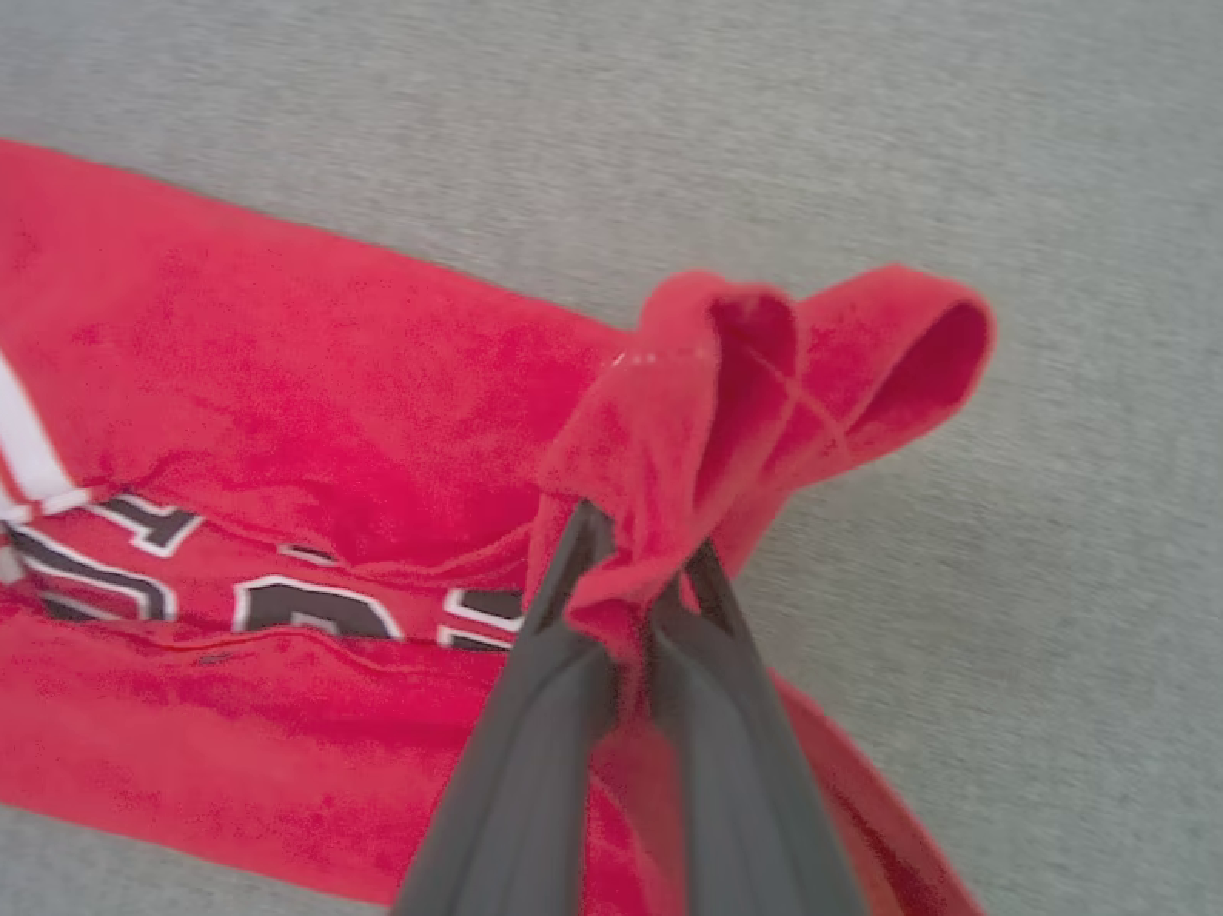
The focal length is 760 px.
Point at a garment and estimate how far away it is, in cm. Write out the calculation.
Position in the image: (123, 465)
Endpoints: (202, 854), (333, 235)
Apparent span = √((333 - 202)² + (854 - 235)²) = 633 px
True span ≈ 15.5 cm
Depth = focal length × true span / apparent span = 760 × 15.5 / 633 = 18.6 cm
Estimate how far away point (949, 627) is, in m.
0.181
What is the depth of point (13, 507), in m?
0.190
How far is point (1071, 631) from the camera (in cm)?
18.0
